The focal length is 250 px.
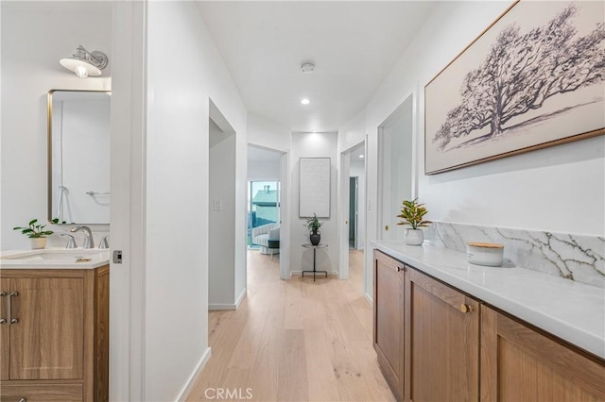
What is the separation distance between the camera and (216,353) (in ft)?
6.50

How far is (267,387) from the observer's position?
1.61 meters

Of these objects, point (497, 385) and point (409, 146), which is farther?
point (409, 146)

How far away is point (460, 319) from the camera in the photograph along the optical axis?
0.87 m

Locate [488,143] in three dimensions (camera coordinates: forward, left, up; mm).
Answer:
(1197, -898, 277)

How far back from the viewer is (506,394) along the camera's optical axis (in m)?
0.68

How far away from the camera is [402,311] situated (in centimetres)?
134

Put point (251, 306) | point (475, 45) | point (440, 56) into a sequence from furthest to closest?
point (251, 306) → point (440, 56) → point (475, 45)

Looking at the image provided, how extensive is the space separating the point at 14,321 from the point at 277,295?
2.46 metres

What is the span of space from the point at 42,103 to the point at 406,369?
9.41 ft

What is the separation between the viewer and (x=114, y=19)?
111 centimetres

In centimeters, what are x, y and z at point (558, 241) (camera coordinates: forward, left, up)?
(88, -90, -14)

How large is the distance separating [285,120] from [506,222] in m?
3.25

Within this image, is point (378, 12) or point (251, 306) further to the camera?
point (251, 306)

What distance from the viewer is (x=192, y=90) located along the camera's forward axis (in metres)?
1.61

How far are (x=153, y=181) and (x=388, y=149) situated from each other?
2441 millimetres

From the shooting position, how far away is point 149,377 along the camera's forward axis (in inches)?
44.8

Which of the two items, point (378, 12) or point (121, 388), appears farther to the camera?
point (378, 12)

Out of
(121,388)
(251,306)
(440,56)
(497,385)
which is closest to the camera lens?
(497,385)

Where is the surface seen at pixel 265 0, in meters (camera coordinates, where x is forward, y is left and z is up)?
(1.60, 0.24, 1.30)

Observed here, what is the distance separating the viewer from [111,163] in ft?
3.64

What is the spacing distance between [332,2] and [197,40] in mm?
933

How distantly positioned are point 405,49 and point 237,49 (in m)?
1.42
